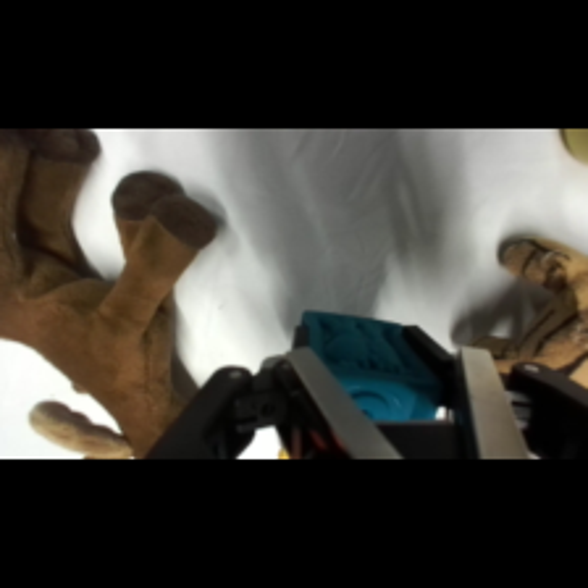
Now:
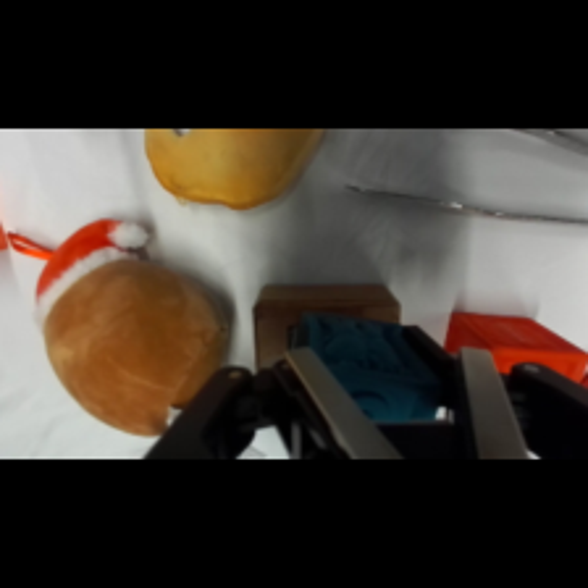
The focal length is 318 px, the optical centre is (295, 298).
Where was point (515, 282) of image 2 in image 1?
out of view
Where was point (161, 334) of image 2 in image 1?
out of view
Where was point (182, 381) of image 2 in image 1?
out of view
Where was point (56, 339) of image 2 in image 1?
out of view
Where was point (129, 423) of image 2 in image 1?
out of view
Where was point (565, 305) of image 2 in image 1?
out of view
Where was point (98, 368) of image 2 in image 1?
out of view
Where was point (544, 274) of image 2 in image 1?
out of view
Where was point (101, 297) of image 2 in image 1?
out of view
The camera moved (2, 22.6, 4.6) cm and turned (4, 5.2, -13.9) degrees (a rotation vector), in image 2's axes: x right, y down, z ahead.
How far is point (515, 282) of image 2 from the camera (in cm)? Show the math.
Same point in image 1: out of view, so can't triangulate
Depth ≈ 22.0 cm
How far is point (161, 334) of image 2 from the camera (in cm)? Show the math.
Same point in image 1: out of view, so can't triangulate
Depth ≈ 17.0 cm
